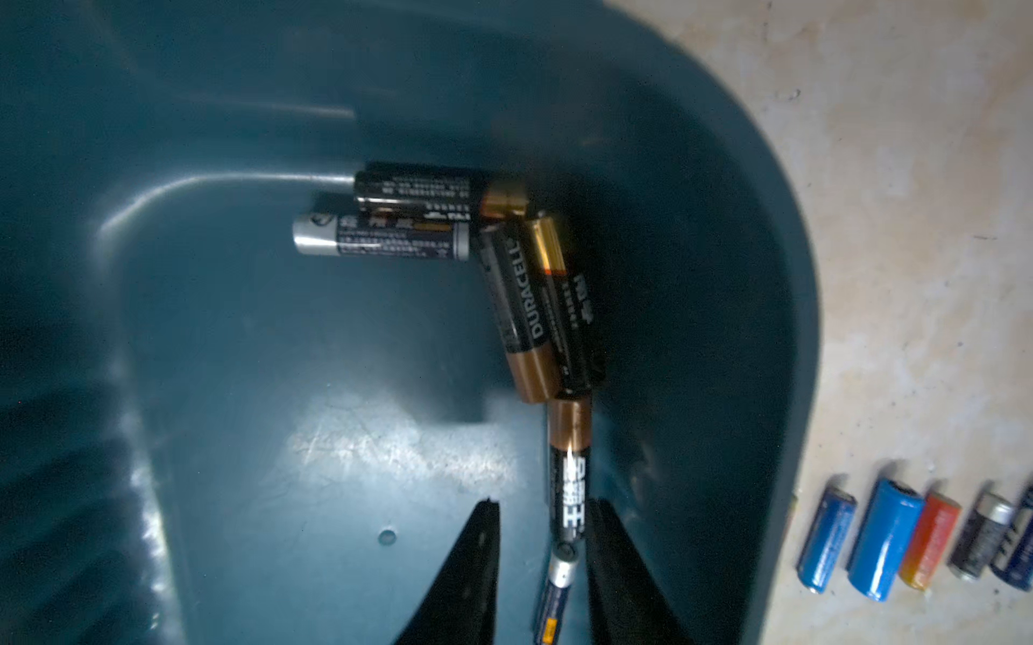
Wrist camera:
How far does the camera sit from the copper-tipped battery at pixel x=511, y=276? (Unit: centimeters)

9.8 cm

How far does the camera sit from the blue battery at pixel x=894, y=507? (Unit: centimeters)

15.3 cm

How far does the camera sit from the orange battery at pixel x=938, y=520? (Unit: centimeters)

16.3 cm

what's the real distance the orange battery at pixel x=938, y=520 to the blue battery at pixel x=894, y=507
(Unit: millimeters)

34 mm

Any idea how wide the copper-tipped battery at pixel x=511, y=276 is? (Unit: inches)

0.5 in

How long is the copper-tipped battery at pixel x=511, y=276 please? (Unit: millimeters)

48 mm

